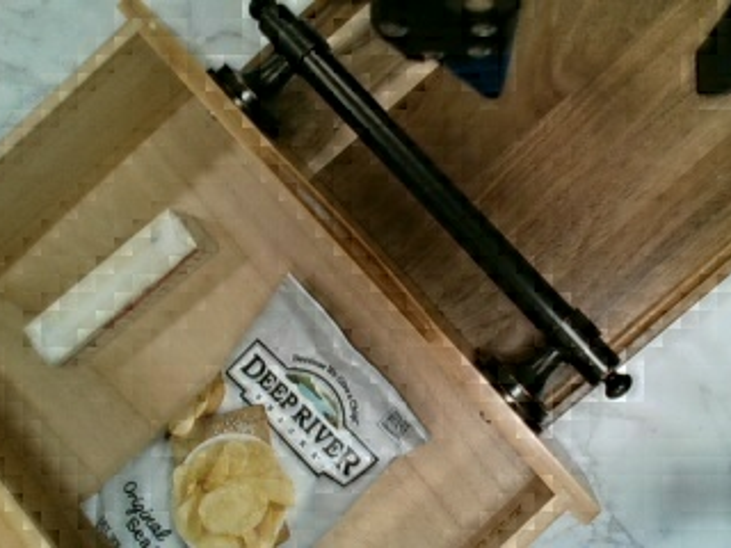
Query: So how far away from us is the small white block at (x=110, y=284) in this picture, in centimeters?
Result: 41.7 cm
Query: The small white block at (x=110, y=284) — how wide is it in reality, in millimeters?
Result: 31 mm
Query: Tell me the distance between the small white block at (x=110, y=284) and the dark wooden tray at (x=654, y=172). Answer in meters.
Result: 0.335 m
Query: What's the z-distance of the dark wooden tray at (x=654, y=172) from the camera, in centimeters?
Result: 44.1 cm
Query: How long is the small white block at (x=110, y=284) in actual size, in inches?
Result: 4.4 in
